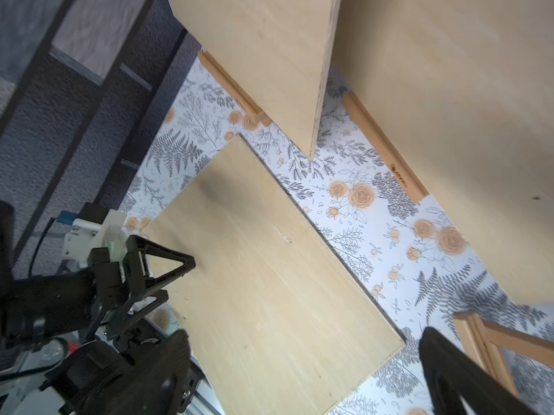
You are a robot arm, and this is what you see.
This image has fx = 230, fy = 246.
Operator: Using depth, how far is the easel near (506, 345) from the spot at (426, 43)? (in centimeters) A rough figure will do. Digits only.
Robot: 32
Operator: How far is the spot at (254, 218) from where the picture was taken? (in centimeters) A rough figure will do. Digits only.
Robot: 45
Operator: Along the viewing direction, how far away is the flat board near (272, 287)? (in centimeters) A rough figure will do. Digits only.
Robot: 41
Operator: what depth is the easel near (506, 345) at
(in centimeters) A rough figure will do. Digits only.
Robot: 23
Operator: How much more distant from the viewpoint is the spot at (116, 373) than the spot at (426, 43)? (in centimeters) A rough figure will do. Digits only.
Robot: 12
